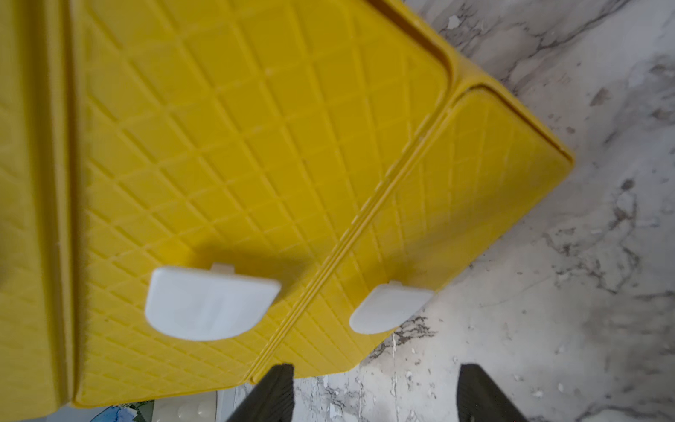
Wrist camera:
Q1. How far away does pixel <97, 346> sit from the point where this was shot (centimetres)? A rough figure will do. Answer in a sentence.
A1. In this image, the depth of pixel <97, 346> is roughly 11 cm.

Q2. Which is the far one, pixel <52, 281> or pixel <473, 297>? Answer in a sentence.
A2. From the camera's viewpoint, the farther of pixel <52, 281> and pixel <473, 297> is pixel <473, 297>.

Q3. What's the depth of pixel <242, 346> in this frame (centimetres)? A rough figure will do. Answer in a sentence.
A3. Pixel <242, 346> is at a depth of 13 cm.

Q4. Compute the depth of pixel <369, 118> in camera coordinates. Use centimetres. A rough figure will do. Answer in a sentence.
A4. The z-distance from the camera to pixel <369, 118> is 7 cm.

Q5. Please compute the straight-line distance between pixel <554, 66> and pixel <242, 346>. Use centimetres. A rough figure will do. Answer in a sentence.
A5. The distance separating pixel <554, 66> and pixel <242, 346> is roughly 18 cm.

